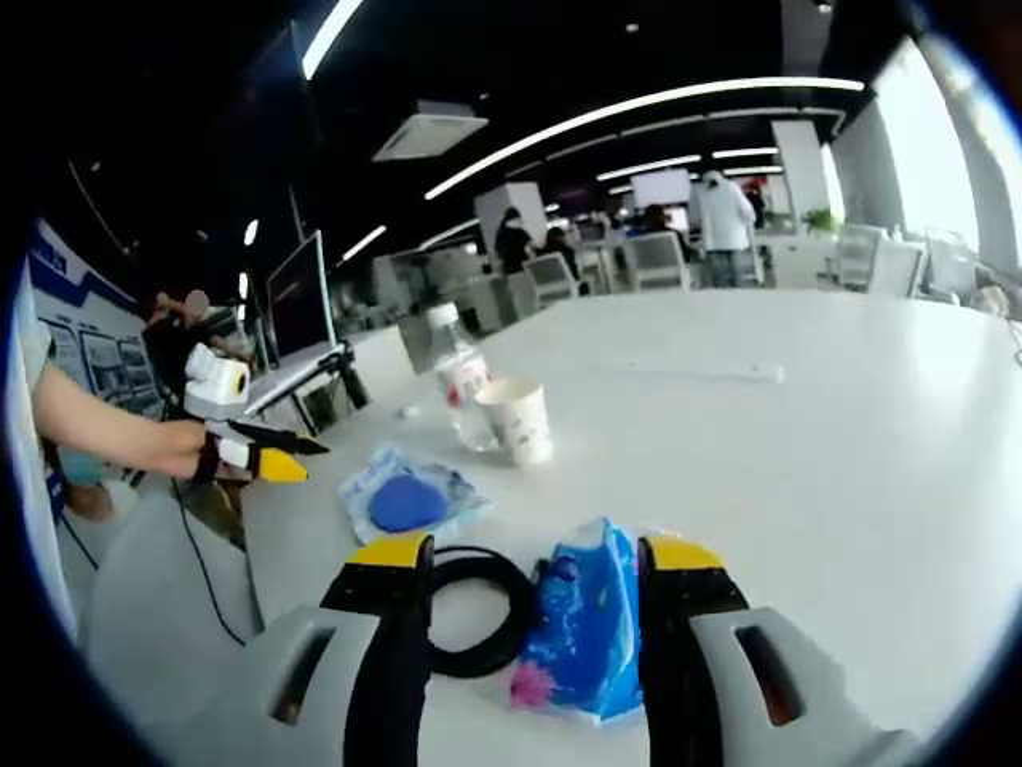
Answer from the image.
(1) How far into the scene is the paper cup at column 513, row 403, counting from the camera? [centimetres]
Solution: Depth: 31.9 centimetres.
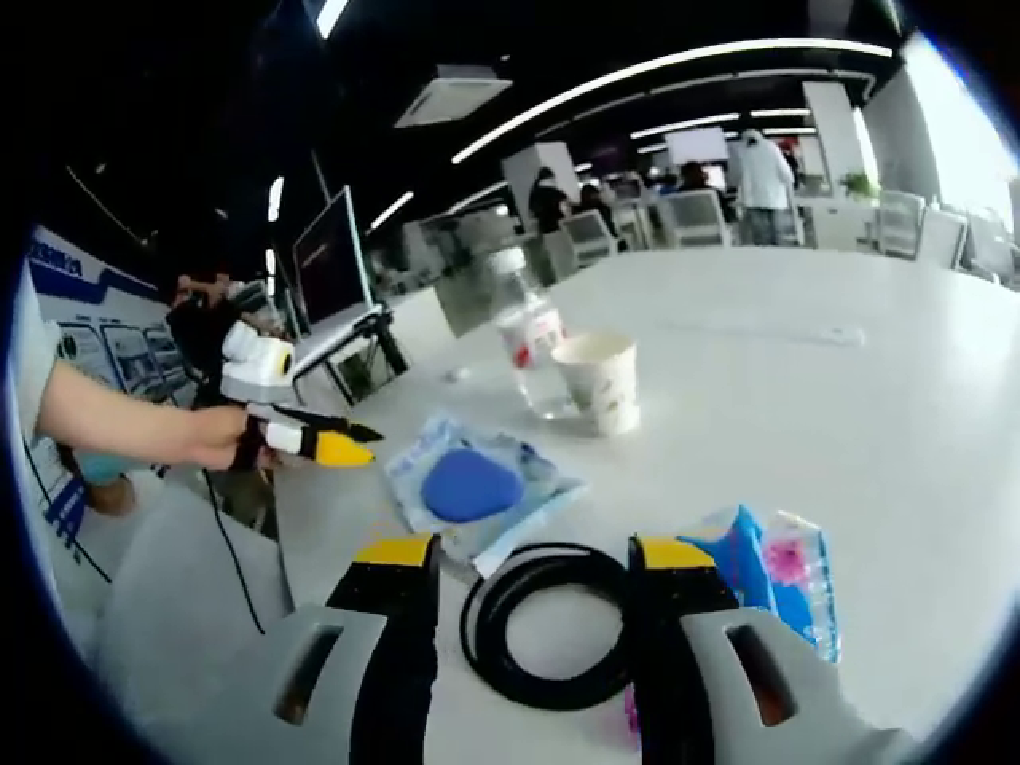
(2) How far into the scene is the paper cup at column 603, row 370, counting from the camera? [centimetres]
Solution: Depth: 26.0 centimetres.
